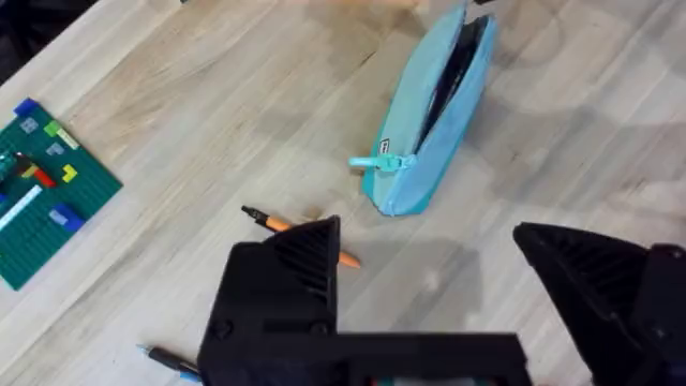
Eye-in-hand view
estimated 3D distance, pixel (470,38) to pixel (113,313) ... 476 mm
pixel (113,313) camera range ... 422 mm
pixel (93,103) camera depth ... 470 mm
